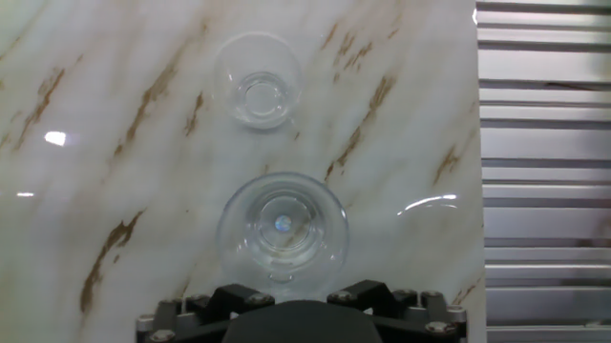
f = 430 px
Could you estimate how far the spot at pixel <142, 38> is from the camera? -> 41.9 cm
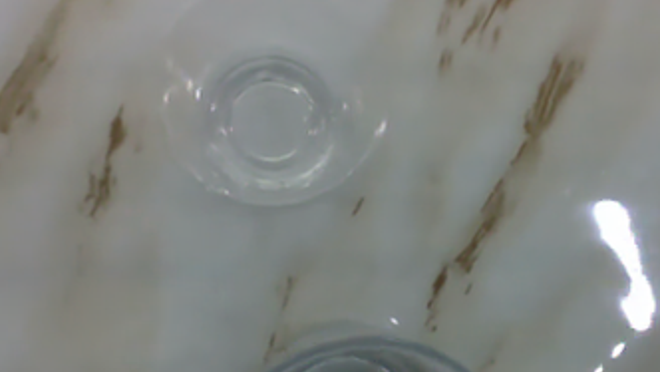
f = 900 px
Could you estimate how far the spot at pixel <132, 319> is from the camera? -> 36.2 cm
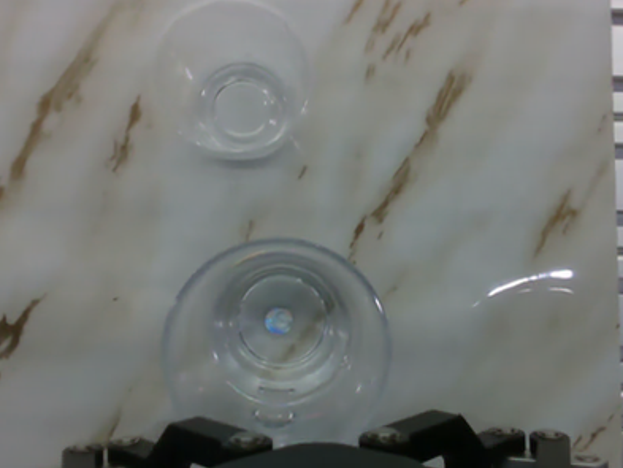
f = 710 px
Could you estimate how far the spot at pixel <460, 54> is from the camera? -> 41.2 cm
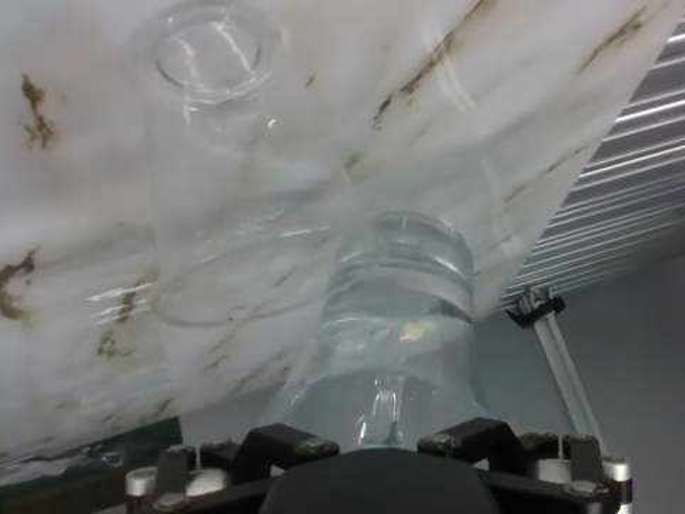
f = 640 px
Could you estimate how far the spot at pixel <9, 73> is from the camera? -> 22.0 cm
